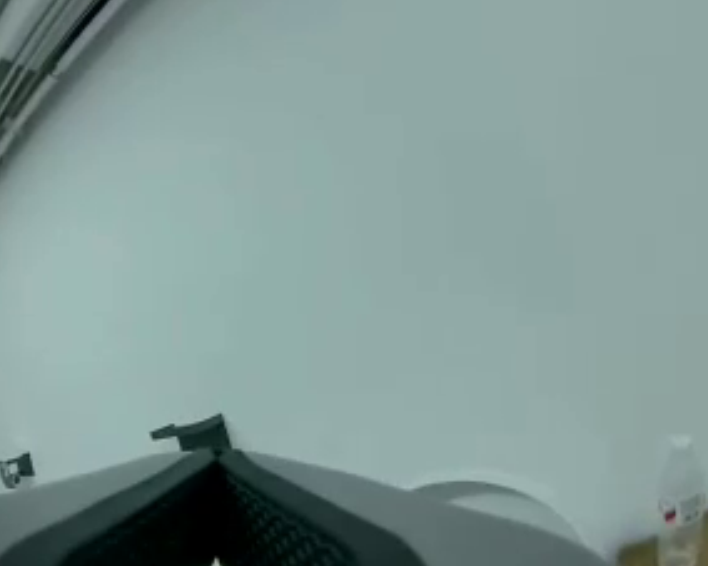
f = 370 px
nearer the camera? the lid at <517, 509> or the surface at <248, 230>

The lid at <517, 509>.

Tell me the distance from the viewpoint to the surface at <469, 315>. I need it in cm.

66.2cm.

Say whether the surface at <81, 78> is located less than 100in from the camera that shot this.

Yes.

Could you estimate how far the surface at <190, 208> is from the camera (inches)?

34.2in.

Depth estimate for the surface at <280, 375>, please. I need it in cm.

77.3cm.

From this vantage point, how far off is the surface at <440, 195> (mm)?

684mm.

